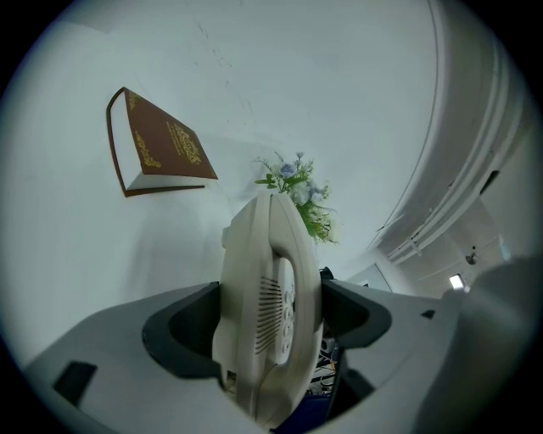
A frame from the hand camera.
[request] Point x=219, y=122 or the handset: which one is nearer the camera? Answer in a sentence.
[reply] The handset is closer to the camera.
[request] What's the camera's distance to point x=320, y=253? Answer in a sentence.
[reply] The camera is 128.0 cm from point x=320, y=253.
[request] Check: point x=324, y=213 nearer than 20 cm to camera? Reply YES or NO.
[reply] NO
